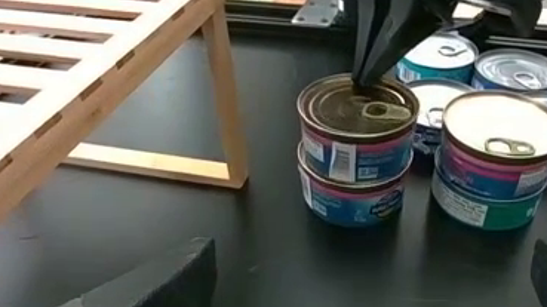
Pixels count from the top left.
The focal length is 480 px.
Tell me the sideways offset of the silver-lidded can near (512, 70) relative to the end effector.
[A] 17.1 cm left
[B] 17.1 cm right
[B] 17.1 cm right
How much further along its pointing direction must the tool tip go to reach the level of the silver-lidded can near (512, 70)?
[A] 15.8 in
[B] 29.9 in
[A] 15.8 in
